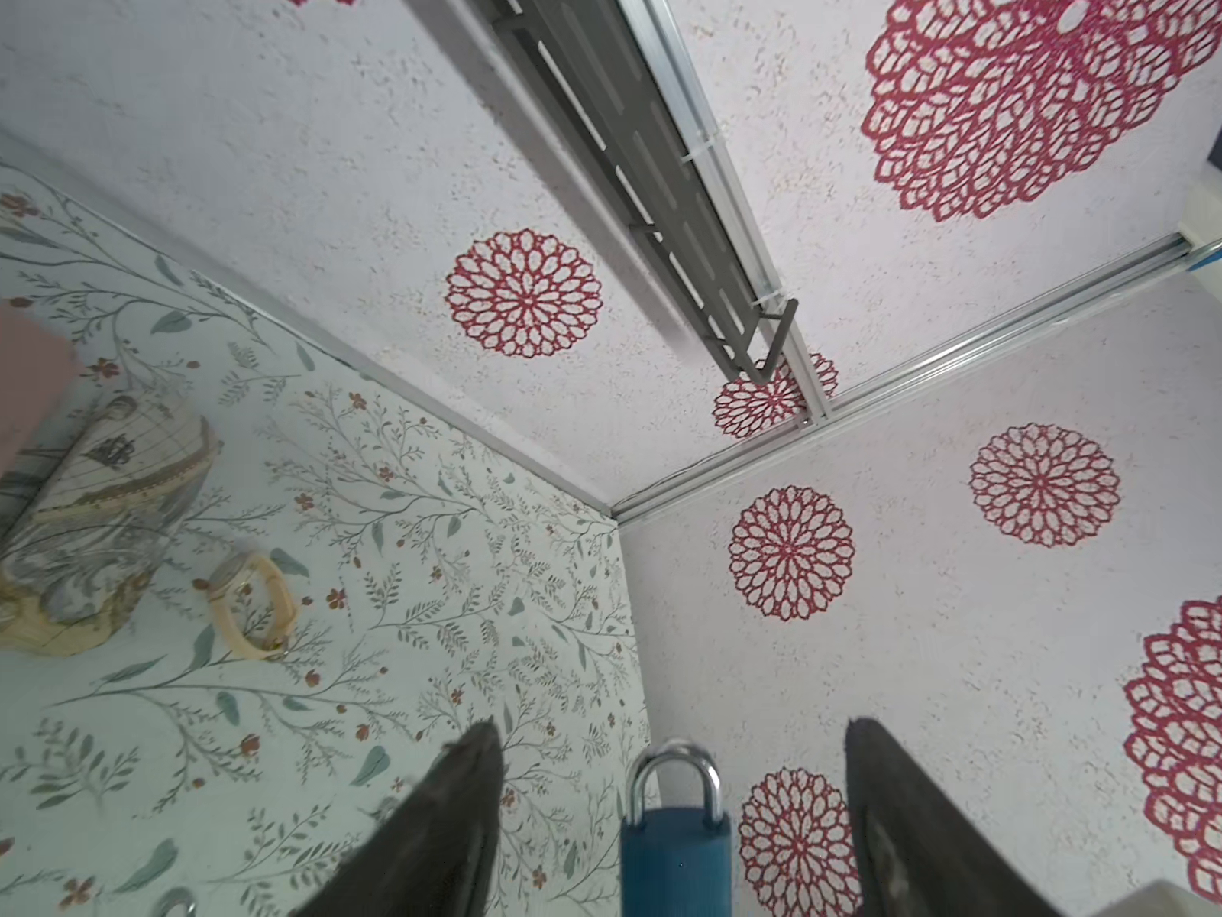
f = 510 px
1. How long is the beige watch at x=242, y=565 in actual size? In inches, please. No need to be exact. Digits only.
3
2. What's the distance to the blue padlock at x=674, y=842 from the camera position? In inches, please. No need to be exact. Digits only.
4
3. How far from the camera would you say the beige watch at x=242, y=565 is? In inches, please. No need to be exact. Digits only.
14
